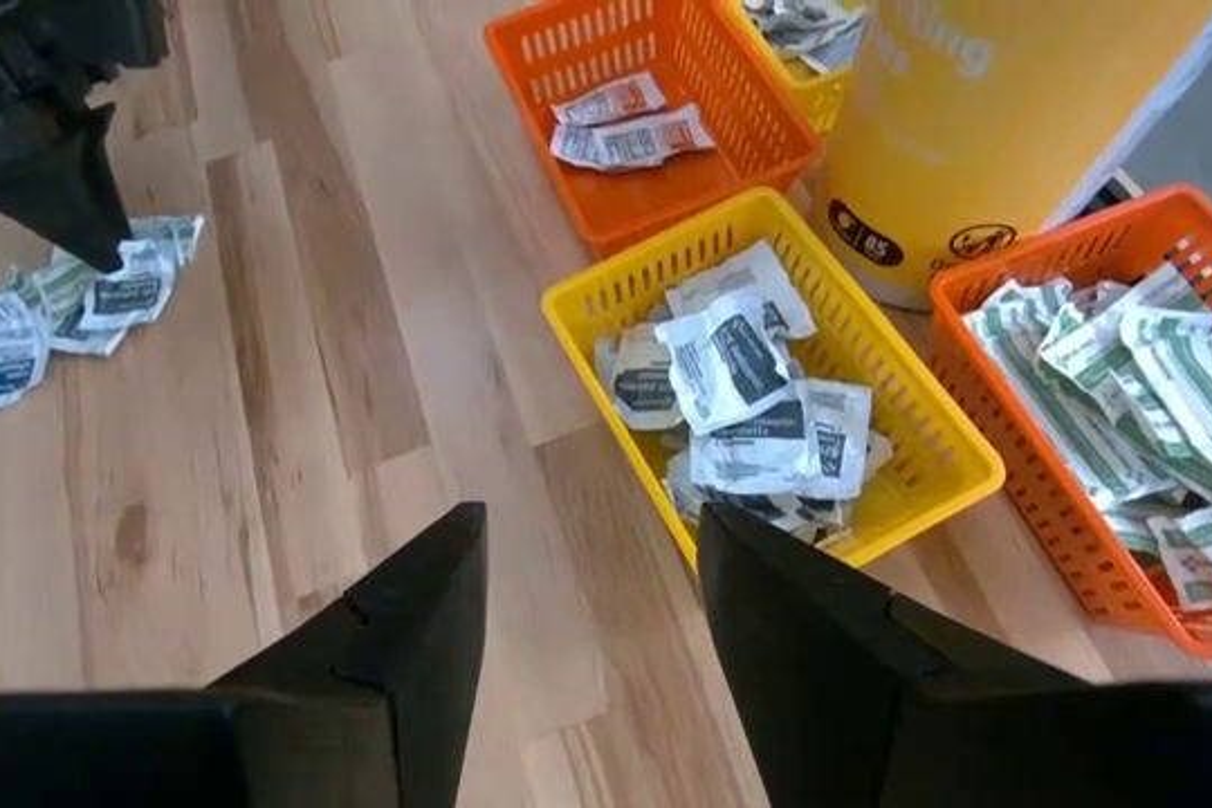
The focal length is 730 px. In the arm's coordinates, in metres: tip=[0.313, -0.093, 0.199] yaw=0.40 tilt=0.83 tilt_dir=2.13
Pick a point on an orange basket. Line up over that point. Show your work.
Orange basket: pixel (1172, 227)
Where the gripper would land: (647, 673)
Offset right in the image ≈ 0.222 m
Offset up in the image ≈ 0.157 m
Image right, in the arm's axes = (cos(yaw), sin(yaw)) = (cos(0.40), sin(0.40)) = (0.921, 0.389)
Image up, in the arm's axes = (-sin(yaw), cos(yaw)) = (-0.389, 0.921)
Move = offset right · image right + offset up · image up = 0.222 · (0.921, 0.389) + 0.157 · (-0.389, 0.921) = (0.143, 0.231) m
New position = tip + move = (0.313, -0.093) + (0.143, 0.231) = (0.456, 0.138) m
Length of the move = √(0.143² + 0.231²) = 0.272 m
Lined up already (within 0.02 m)? 0.272 ≥ 0.02, so no
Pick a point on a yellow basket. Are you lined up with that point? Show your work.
Yellow basket: pixel (941, 474)
Where the gripper would land: (647, 673)
Offset right in the image ≈ 0.118 m
Offset up in the image ≈ 0.065 m
Image right, in the arm's axes = (cos(yaw), sin(yaw)) = (cos(0.40), sin(0.40)) = (0.921, 0.389)
Image up, in the arm's axes = (-sin(yaw), cos(yaw)) = (-0.389, 0.921)
Move = offset right · image right + offset up · image up = 0.118 · (0.921, 0.389) + 0.065 · (-0.389, 0.921) = (0.083, 0.106) m
New position = tip + move = (0.313, -0.093) + (0.083, 0.106) = (0.396, 0.013) m
Length of the move = √(0.083² + 0.106²) = 0.135 m
Lined up (within 0.02 m)? 0.135 ≥ 0.02, so no
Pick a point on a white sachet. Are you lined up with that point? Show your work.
White sachet: pixel (728, 360)
Where the gripper would land: (647, 673)
Offset right in the image ≈ 0.043 m
Offset up in the image ≈ 0.113 m
Image right, in the arm's axes = (cos(yaw), sin(yaw)) = (cos(0.40), sin(0.40)) = (0.921, 0.389)
Image up, in the arm's axes = (-sin(yaw), cos(yaw)) = (-0.389, 0.921)
Move = offset right · image right + offset up · image up = 0.043 · (0.921, 0.389) + 0.113 · (-0.389, 0.921) = (-0.004, 0.121) m
New position = tip + move = (0.313, -0.093) + (-0.004, 0.121) = (0.309, 0.028) m
Length of the move = √((-0.004)² + 0.121²) = 0.121 m
Lined up (within 0.02 m)? 0.121 ≥ 0.02, so no
